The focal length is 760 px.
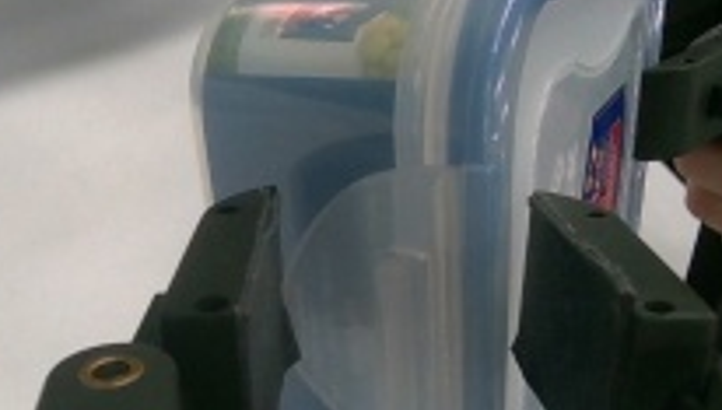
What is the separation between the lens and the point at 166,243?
22.9 centimetres

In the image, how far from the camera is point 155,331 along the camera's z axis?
0.084 m

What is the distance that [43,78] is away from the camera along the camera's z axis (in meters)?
0.242

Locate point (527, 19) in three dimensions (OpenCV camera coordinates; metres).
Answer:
(0.025, -0.028, 0.117)

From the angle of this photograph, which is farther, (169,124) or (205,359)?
(169,124)

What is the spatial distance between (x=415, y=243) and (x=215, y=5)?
0.233m

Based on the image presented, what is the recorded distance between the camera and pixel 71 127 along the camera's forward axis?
0.771ft

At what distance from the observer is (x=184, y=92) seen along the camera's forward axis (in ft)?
0.919

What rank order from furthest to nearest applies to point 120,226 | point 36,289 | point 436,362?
point 120,226 → point 36,289 → point 436,362

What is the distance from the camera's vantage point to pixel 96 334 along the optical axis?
195mm

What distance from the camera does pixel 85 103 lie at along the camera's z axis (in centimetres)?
24.6

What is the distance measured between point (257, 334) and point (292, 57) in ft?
0.206

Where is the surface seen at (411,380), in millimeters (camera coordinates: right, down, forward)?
(9, 32, 137)

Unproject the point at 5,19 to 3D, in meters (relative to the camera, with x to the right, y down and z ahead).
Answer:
(-0.114, -0.059, 0.248)

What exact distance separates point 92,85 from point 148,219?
54 millimetres

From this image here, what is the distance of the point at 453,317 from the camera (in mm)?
124

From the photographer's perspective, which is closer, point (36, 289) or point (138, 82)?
point (36, 289)

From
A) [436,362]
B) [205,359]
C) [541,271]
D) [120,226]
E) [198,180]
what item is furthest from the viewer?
[198,180]

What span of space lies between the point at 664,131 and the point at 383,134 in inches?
3.44

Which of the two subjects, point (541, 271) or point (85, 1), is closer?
point (541, 271)

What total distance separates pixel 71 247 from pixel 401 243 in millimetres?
118

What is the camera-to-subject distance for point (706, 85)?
18.2cm

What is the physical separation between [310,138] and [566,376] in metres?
0.064
